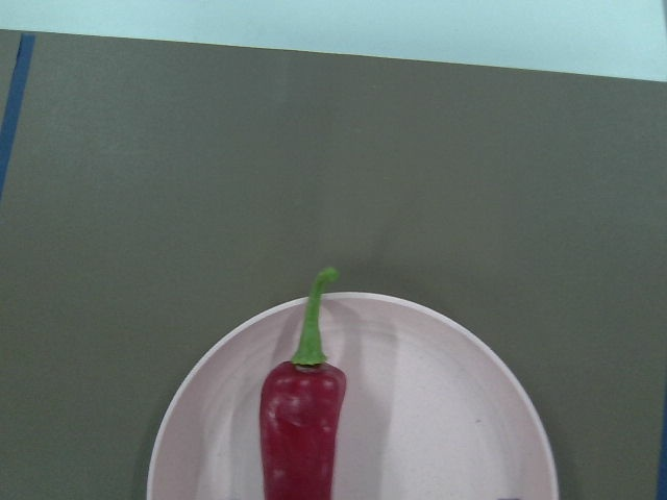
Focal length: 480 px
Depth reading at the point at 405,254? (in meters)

0.275 m

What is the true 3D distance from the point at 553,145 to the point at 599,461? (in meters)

0.173 m

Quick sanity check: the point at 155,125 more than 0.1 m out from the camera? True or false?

True

